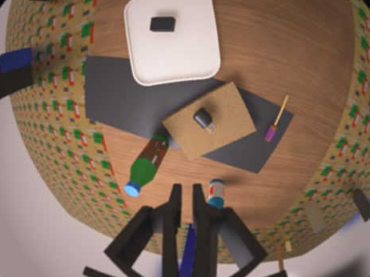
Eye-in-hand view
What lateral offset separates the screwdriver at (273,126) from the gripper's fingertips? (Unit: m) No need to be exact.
Roughly 0.21 m to the right.
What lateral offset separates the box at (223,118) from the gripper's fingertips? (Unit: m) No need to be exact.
Roughly 0.08 m to the right.
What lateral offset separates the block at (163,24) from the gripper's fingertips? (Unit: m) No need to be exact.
Roughly 0.05 m to the left.
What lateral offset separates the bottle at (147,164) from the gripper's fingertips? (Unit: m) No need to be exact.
Roughly 0.08 m to the left.
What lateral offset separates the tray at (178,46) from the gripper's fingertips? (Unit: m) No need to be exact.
Roughly 0.02 m to the left.
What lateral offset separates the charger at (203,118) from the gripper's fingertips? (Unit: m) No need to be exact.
Roughly 0.03 m to the right.
